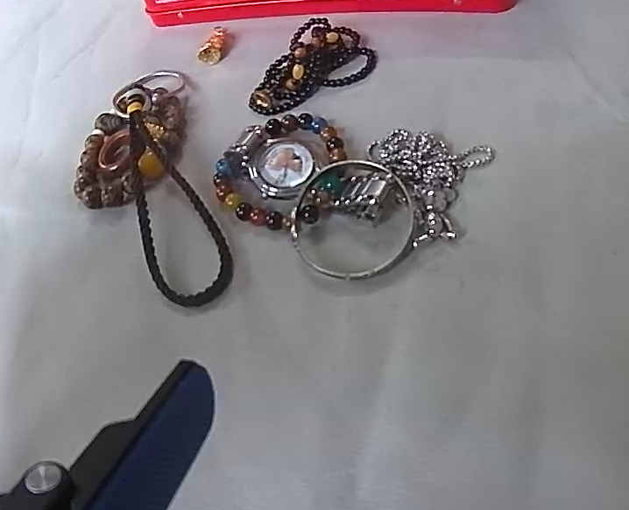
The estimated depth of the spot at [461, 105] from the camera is 23.6 centimetres.
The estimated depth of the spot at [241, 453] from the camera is 17.6 centimetres.
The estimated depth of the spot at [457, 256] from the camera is 19.6 centimetres.
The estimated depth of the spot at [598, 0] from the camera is 26.1 centimetres.
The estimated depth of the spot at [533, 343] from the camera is 17.1 centimetres.
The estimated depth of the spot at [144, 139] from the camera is 25.6 centimetres.
